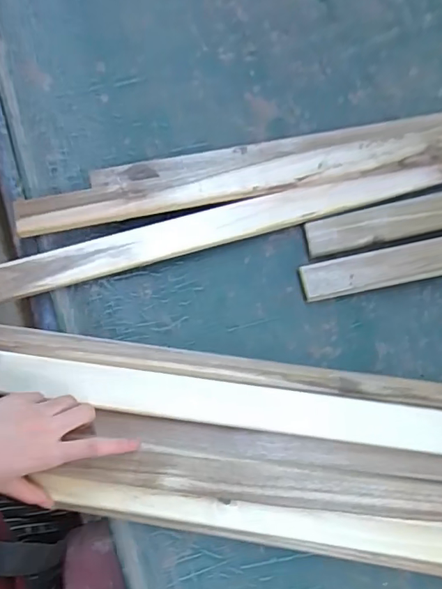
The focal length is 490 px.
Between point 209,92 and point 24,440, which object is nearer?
point 24,440

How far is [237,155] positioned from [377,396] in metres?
0.328

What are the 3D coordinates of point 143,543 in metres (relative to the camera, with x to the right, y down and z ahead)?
(-0.075, 0.242, 0.434)

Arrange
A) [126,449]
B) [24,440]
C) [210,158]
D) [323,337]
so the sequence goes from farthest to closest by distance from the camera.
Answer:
1. [210,158]
2. [323,337]
3. [126,449]
4. [24,440]

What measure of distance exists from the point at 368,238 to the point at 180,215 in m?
0.214

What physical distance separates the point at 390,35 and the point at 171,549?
0.689 metres

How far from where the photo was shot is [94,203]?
57.7cm

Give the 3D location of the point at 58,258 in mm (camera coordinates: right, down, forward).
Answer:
(-178, -32, 554)

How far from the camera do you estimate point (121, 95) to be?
681 mm

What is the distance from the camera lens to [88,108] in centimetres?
66.9

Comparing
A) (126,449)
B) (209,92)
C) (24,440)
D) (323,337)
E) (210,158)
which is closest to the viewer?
(24,440)

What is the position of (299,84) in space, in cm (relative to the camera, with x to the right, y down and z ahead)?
(9.7, -24.8, 69.2)

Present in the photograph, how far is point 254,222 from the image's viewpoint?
588 mm

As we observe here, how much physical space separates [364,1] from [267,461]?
0.630 m

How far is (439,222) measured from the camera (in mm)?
586

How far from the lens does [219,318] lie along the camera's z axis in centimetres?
55.9

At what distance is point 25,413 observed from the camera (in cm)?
37.8

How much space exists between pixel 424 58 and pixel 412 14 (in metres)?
0.069

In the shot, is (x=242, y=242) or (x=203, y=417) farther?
(x=242, y=242)

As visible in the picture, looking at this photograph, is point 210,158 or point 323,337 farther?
point 210,158

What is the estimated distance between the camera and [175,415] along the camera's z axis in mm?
437

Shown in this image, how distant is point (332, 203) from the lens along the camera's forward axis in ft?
1.977

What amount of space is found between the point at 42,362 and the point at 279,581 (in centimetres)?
31.4
